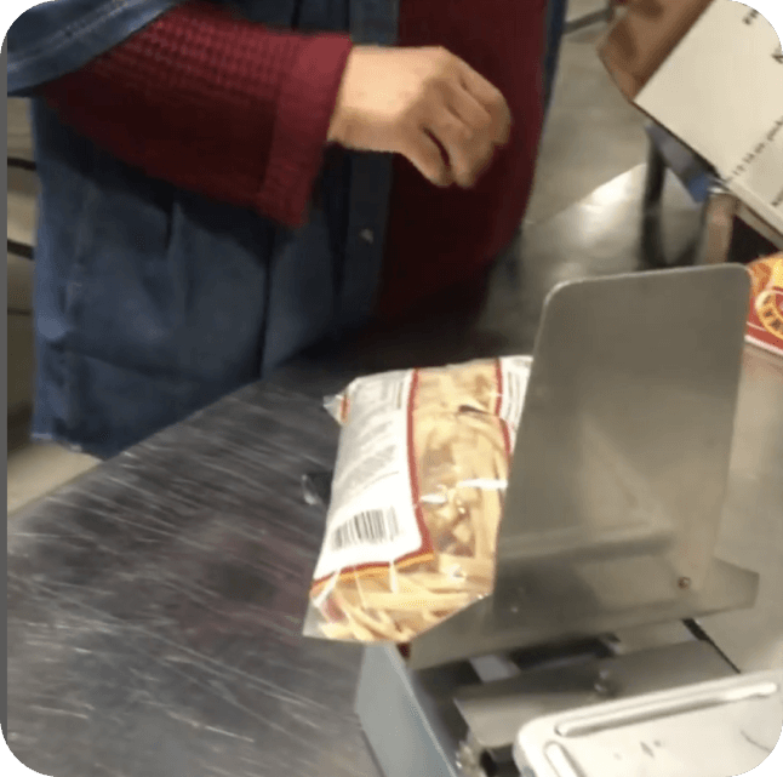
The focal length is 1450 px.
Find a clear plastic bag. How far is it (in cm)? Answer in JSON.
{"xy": [416, 497], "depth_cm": 105.9}
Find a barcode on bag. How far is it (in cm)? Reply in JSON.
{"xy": [366, 530], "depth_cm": 106.2}
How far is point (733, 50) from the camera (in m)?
1.506
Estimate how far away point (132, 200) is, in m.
1.497
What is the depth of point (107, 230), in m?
1.521
